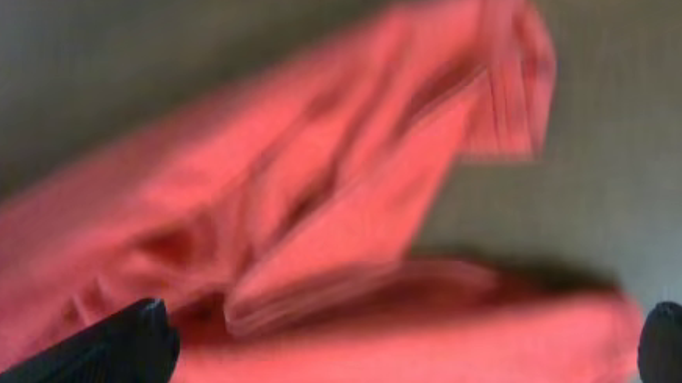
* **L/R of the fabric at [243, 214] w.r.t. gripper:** Left
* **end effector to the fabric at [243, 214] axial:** 15 centimetres
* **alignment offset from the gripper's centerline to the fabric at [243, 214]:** Left: 9 centimetres, down: 7 centimetres
